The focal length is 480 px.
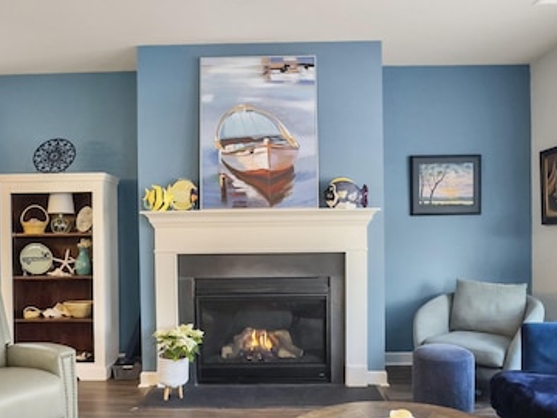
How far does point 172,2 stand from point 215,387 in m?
2.82

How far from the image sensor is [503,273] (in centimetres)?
447

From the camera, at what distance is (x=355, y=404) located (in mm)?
2044

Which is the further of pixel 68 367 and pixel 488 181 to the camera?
pixel 488 181

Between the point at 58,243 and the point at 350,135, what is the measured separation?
279 cm

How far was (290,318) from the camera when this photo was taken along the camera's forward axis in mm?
3955

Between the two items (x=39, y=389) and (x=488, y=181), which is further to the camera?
(x=488, y=181)

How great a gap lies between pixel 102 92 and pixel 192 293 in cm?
217

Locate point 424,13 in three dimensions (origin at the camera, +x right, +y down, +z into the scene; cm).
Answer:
(101, -134, 349)

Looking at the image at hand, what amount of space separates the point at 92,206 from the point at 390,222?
8.86ft

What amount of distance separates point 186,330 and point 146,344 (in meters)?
0.55

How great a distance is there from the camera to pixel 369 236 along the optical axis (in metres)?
4.00

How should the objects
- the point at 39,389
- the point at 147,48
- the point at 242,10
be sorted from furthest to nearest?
the point at 147,48 → the point at 242,10 → the point at 39,389

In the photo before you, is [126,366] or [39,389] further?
[126,366]

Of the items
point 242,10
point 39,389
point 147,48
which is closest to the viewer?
point 39,389

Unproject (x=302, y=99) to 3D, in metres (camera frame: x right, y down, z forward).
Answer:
(0.19, -0.86, 3.94)

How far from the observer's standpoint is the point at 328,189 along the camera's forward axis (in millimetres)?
3911

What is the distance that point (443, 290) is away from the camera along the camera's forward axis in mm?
4465

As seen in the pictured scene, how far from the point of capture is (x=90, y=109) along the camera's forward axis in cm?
464

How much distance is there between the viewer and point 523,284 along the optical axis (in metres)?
4.22

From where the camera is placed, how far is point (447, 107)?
4.56m

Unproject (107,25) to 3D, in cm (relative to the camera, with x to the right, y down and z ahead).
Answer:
(-125, -132, 361)

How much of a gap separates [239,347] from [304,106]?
6.66ft
